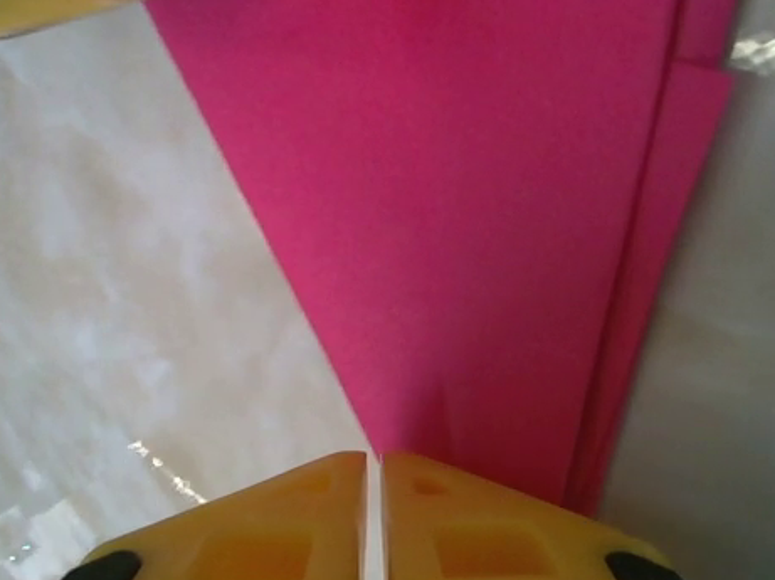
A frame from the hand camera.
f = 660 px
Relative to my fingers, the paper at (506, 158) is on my right.
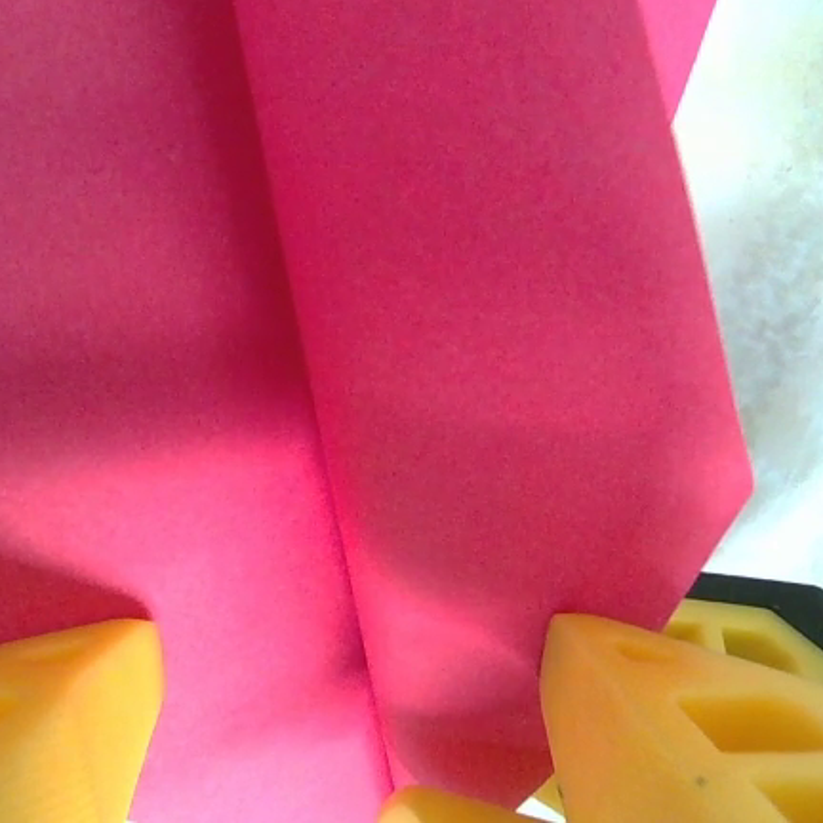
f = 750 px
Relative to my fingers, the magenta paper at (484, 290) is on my right.
